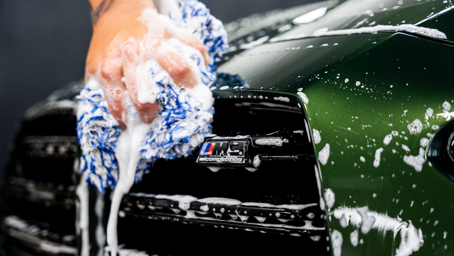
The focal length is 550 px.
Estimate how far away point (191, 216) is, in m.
0.796
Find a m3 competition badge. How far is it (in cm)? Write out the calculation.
Location: (223, 152)
Edge pixels: (198, 154), (247, 151)
Size in the image = √((247 - 198)² + (154 - 151)²) = 49 px
True size ≈ 6.6 cm
Distance from the camera = focal length × true size / size in the image = 550 × 6.6 / 49 = 74.1 cm
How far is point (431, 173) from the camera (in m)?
0.672
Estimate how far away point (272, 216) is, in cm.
71.3
